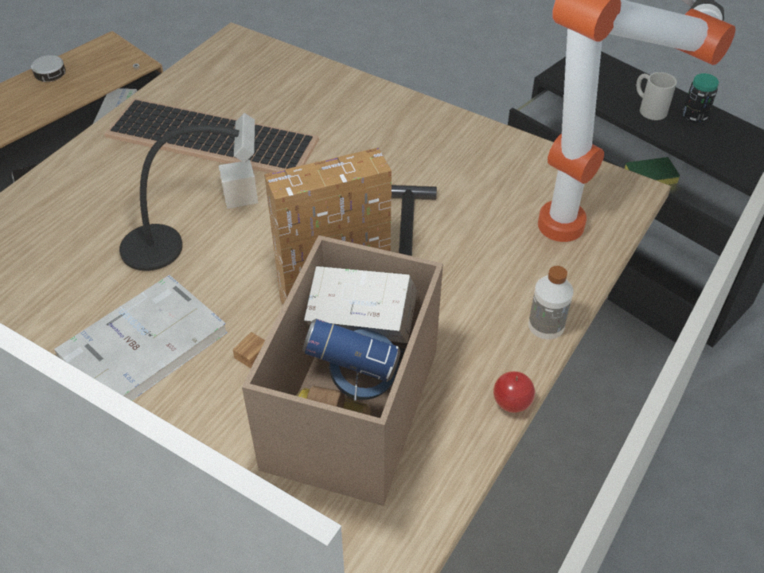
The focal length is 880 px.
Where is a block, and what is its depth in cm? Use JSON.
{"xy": [248, 349], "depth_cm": 146.6}
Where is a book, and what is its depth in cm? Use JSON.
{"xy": [144, 339], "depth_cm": 148.1}
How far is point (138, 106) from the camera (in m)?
1.919
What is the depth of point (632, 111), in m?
2.172
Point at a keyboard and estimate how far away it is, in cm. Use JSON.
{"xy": [215, 147], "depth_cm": 182.7}
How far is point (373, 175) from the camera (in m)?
1.356
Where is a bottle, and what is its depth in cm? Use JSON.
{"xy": [551, 304], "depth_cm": 144.9}
